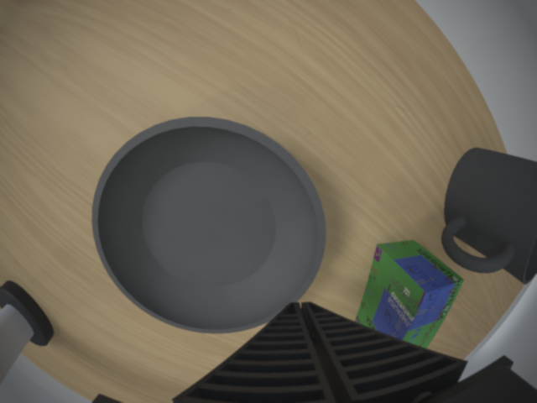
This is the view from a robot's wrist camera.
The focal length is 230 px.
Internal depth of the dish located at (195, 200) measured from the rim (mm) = 23
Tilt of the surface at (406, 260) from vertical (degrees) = 0
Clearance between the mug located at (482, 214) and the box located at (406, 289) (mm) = 5
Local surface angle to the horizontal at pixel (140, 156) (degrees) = 53
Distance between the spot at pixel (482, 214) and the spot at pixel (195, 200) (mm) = 193
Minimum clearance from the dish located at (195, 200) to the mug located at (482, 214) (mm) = 88
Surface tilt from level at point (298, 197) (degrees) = 52
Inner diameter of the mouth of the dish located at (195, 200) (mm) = 124
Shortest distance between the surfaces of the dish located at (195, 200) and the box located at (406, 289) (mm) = 52
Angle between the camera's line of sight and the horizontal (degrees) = 71
